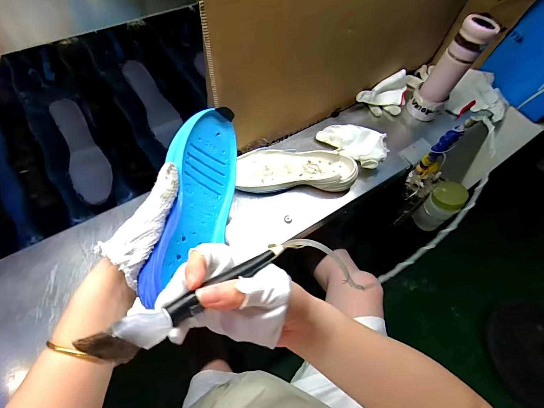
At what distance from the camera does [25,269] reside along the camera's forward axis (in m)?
0.514

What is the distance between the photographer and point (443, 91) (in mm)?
739

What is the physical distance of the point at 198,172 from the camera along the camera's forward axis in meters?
0.370

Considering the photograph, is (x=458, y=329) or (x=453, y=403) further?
(x=458, y=329)

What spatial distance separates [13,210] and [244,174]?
48.0 centimetres

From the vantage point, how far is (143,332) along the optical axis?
19.9 cm

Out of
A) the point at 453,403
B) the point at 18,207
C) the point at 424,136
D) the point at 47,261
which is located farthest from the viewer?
the point at 424,136

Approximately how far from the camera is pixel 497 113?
0.875 m

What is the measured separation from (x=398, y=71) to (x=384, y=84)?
0.067 meters

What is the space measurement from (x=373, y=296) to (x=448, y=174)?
737 mm

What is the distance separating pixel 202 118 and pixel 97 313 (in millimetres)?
237

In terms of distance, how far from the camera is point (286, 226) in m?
0.606

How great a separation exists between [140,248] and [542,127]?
3.452 feet

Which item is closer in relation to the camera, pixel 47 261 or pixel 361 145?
pixel 47 261

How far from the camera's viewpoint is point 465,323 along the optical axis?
1351 millimetres

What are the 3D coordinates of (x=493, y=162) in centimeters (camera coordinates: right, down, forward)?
(71.8, -13.5, 97.2)

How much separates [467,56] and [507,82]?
392 millimetres

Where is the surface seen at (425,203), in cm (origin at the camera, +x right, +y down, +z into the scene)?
(39.8, -0.3, 78.1)

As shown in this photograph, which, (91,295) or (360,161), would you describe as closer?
(91,295)

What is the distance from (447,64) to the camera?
694 millimetres

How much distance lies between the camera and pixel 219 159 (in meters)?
0.399

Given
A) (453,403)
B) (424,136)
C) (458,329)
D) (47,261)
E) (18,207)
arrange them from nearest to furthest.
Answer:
(453,403)
(47,261)
(18,207)
(424,136)
(458,329)

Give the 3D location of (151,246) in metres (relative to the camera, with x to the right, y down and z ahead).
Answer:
(-0.122, 0.043, 0.304)
